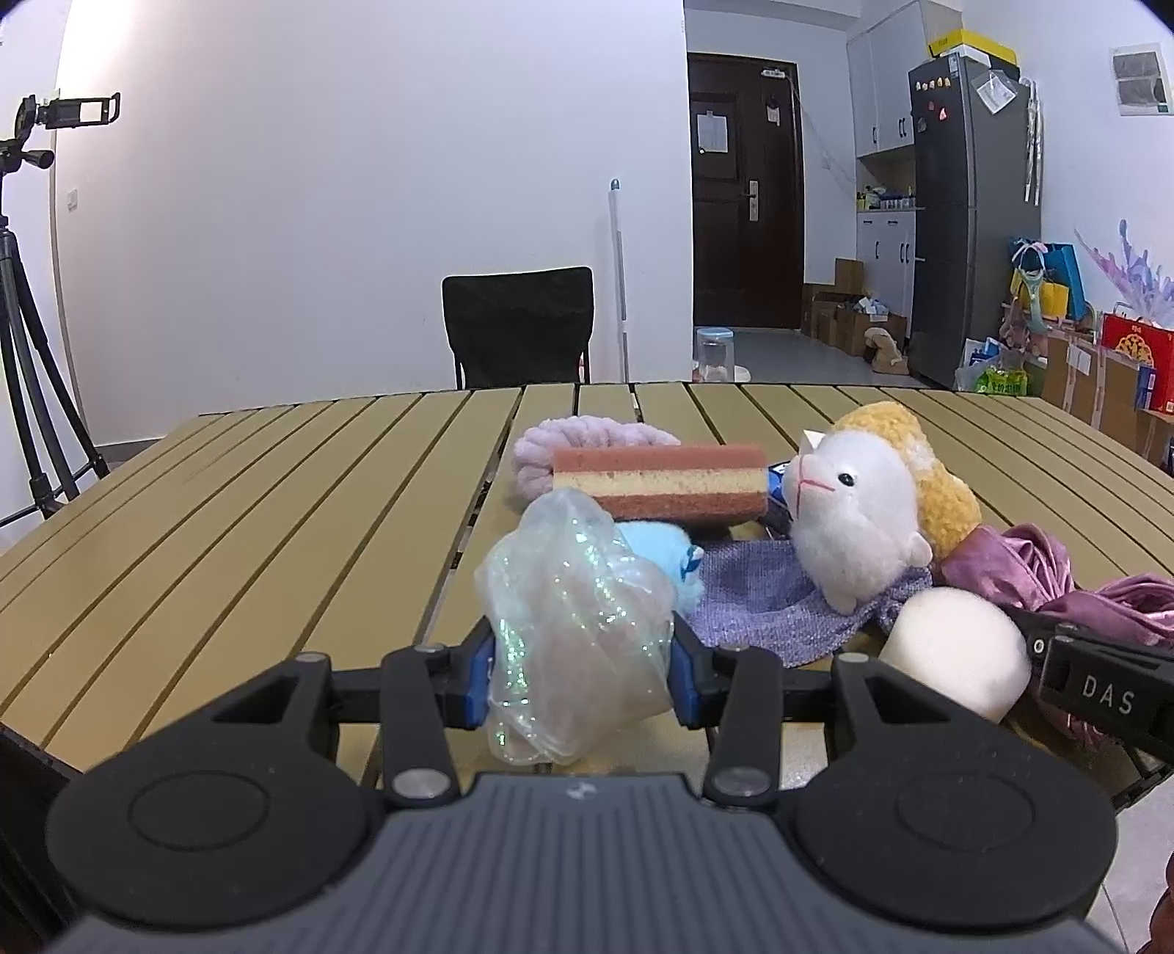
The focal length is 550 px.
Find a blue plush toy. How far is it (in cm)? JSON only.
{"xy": [666, 544], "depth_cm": 21.2}
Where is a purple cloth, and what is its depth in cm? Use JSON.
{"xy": [760, 597], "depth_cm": 22.1}
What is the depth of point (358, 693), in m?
0.096
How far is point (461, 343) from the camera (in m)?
1.276
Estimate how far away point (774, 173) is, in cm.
339.9
